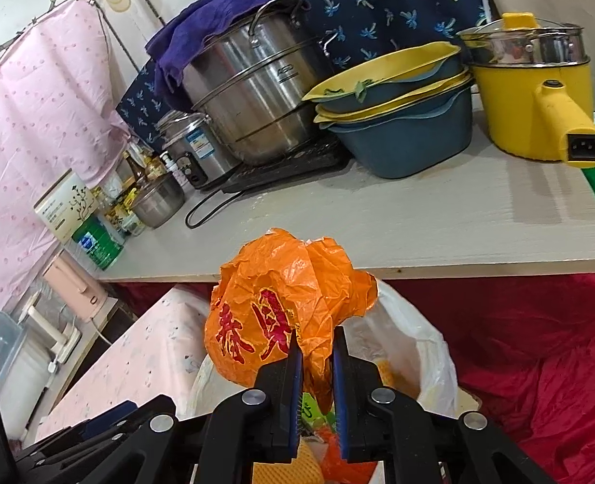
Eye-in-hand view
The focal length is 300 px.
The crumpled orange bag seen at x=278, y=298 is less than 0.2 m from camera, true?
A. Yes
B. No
A.
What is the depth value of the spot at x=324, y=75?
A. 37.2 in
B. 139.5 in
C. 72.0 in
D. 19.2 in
D.
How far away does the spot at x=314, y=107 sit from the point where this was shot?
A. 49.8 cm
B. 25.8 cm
A.
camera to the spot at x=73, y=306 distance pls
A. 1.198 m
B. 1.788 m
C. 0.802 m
C.
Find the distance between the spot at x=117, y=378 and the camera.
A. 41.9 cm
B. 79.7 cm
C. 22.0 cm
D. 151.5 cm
A.
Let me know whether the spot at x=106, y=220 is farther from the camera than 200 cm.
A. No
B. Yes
A.
